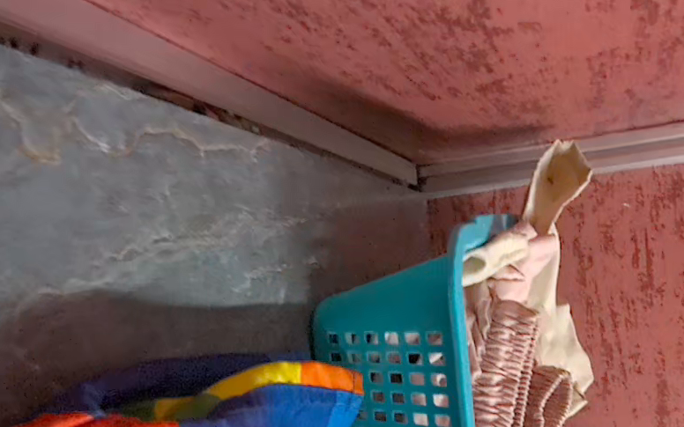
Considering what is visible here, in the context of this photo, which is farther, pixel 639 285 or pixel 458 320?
pixel 639 285

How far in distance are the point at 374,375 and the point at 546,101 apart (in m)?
0.236

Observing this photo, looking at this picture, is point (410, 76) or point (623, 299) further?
point (623, 299)

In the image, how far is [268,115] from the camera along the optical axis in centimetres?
37.6

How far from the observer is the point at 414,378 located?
31.4 centimetres

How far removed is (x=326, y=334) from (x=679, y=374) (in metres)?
0.414

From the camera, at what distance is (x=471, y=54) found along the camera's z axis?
1.104 ft

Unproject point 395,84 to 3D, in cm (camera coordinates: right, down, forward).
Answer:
(3.6, -7.3, 38.4)

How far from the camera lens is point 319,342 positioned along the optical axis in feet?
1.188

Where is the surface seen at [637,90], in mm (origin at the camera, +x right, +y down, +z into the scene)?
(219, -84, 425)

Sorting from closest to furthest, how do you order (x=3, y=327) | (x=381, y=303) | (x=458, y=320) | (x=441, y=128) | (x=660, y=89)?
(x=3, y=327) < (x=458, y=320) < (x=381, y=303) < (x=660, y=89) < (x=441, y=128)

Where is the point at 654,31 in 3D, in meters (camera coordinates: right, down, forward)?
(0.168, -0.090, 0.311)

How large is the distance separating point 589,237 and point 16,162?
21.23 inches

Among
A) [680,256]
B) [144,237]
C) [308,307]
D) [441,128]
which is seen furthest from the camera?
[680,256]

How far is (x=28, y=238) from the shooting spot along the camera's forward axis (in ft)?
0.697

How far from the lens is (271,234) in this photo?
1.127ft

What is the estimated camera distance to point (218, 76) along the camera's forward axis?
33.2cm

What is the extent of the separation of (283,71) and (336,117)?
0.107m

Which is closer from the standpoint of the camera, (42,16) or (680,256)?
(42,16)

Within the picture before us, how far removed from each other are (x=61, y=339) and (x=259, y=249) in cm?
12.8

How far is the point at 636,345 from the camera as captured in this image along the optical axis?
57.4cm

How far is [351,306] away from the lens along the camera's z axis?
0.345 metres

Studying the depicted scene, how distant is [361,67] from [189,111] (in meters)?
0.107
